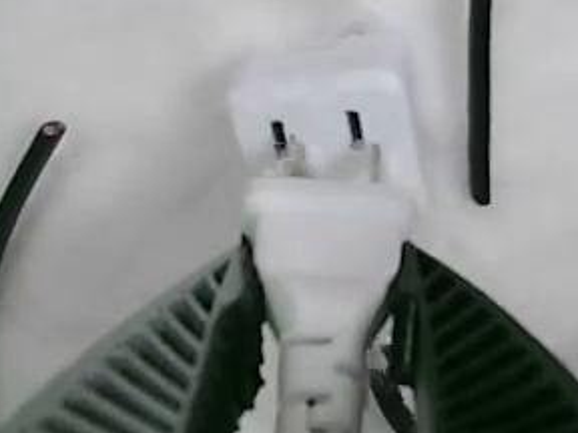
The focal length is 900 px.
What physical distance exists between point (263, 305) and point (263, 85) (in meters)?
0.046

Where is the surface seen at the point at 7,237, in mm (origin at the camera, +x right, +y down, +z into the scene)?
(-56, 4, 187)

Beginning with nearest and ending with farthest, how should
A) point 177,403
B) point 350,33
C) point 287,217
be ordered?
point 177,403 < point 287,217 < point 350,33

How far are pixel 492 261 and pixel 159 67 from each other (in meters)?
0.078

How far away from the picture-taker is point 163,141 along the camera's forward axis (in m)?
0.178

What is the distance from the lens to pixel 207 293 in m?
0.121

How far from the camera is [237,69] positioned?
170 millimetres

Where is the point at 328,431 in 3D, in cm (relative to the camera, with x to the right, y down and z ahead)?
(0.5, 2.6, 11.4)

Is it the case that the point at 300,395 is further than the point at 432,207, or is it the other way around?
the point at 432,207

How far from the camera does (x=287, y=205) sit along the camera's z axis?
0.417 ft

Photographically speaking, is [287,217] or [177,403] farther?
[287,217]

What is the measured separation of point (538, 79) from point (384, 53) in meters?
0.033

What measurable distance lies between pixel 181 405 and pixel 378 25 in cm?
8.9

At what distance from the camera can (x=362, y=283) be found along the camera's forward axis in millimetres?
123

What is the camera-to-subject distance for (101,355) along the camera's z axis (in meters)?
0.109

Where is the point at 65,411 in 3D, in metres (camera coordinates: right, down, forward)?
(-0.023, 0.020, 0.100)

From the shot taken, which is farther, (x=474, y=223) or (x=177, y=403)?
(x=474, y=223)

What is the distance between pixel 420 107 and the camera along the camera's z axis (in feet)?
0.563

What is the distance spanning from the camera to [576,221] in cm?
18.1

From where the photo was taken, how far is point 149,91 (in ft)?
0.568

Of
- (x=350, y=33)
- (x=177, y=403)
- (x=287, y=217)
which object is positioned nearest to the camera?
(x=177, y=403)
